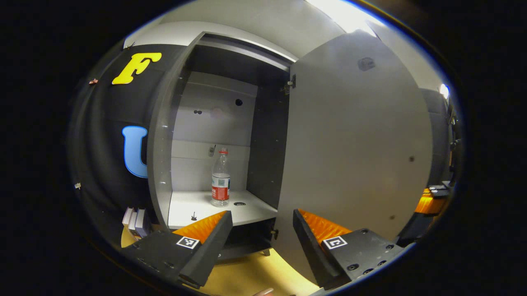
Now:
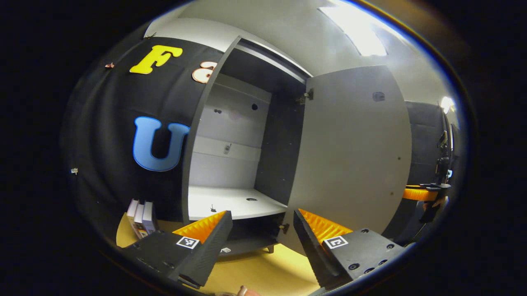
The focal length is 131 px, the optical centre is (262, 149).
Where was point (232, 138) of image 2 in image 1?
[216, 139]
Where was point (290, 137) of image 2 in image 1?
[276, 133]
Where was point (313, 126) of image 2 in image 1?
[299, 118]
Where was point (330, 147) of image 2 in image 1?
[320, 144]
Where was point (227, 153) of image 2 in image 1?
[211, 156]
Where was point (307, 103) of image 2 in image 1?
[291, 92]
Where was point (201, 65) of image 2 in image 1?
hidden
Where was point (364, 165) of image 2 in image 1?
[364, 167]
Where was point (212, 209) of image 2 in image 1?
[193, 217]
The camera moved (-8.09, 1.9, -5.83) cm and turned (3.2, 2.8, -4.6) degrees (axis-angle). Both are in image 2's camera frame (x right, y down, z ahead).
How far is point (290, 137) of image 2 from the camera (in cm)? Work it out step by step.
Match in image 1: (276, 133)
Lens distortion: small
Corrected for the turn = (276, 133) rotated by (-3.2, -2.8, 4.6) degrees = (270, 141)
Parallax in x = 270 - 290 = -20 px
Pixels from centre = 270 - 262 = 8 px
Depth = (focal length * move right - pixels from centre * move ahead) / parallax = (131 * (-8.09) - 8 * (-5.83)) / (-20) = (-1059.79 - (-46.64)) / (-20) = -1013.15 / (-20) = 50.7 cm
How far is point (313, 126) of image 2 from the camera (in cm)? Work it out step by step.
Match in image 1: (299, 118)
Lens distortion: too large to triangulate
Estimated depth ≈ 42.0 cm
